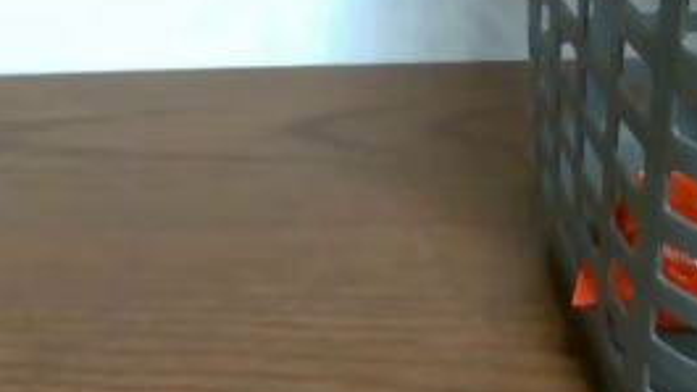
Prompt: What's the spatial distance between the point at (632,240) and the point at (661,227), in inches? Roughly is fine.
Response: The distance is about 1 inch.

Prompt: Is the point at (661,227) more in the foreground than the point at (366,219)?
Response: yes

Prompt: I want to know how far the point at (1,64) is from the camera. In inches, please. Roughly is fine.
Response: That's 24 inches.

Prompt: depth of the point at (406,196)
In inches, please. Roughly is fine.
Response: Approximately 18 inches.

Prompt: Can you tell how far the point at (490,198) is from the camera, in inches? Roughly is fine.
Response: Depth: 18 inches.

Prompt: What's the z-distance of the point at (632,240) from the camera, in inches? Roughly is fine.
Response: 10 inches, roughly.

